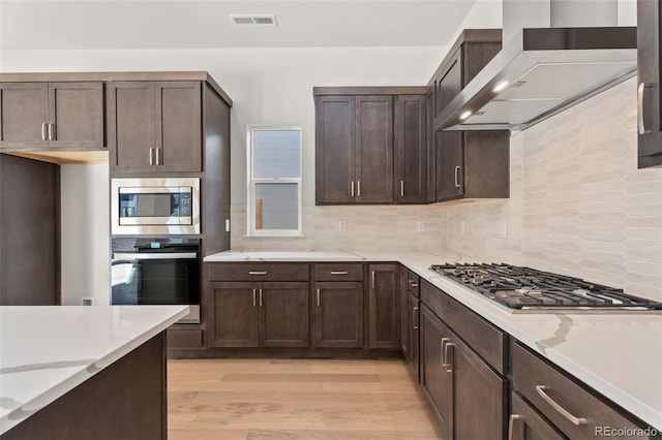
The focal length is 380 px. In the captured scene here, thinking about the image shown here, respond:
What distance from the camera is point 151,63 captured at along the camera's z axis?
13.3 feet

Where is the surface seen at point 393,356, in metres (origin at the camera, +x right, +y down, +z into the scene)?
(0.56, 1.22, 3.41)

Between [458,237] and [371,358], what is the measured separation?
138cm

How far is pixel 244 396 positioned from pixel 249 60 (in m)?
3.21

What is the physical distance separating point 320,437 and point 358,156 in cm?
236

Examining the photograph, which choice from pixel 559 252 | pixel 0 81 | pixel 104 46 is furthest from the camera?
pixel 104 46

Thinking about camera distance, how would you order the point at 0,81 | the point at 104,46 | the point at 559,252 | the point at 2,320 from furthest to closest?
the point at 104,46 → the point at 0,81 → the point at 559,252 → the point at 2,320

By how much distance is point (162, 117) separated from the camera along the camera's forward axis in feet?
11.0

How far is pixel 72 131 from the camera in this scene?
3336mm

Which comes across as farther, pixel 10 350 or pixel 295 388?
pixel 295 388

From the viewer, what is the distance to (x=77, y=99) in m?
3.33

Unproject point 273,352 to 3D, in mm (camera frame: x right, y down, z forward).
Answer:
(-511, 1183, 3422)

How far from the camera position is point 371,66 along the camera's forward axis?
401 cm

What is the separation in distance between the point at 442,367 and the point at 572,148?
133 cm

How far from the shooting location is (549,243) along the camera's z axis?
2180 mm

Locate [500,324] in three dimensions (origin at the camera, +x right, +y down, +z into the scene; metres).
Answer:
(0.55, 0.34, 1.26)

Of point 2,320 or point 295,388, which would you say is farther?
point 295,388

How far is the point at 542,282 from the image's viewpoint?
1802 mm

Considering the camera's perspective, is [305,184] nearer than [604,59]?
No

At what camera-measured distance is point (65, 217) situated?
395 cm

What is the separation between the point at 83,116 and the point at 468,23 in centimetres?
344

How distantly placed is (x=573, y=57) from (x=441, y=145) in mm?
1751

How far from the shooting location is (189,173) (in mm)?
3344
